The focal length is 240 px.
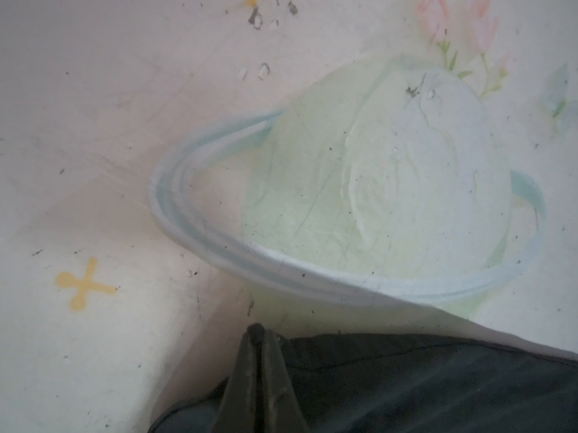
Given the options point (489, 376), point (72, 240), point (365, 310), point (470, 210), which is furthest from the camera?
point (489, 376)

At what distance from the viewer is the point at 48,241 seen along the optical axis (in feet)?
0.304

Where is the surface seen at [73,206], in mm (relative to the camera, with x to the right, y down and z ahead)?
(-94, -4, 95)

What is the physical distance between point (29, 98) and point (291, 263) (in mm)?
136

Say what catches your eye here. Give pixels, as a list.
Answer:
- T-shirt [427, 383]

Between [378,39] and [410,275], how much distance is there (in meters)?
0.135

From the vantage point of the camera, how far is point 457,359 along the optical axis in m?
0.191

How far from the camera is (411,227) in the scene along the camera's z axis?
16.6 centimetres

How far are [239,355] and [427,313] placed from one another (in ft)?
0.505

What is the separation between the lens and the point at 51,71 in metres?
0.085

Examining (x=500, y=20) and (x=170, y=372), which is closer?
(x=170, y=372)

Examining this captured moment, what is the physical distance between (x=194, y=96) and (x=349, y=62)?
84mm

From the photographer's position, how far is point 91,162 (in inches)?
3.73

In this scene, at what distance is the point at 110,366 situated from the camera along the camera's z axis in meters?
0.110

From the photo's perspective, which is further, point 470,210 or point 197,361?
point 470,210

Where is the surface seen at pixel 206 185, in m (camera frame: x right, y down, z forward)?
(-0.041, -0.014, 0.114)

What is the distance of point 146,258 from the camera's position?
0.109 metres

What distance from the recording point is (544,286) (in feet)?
0.743
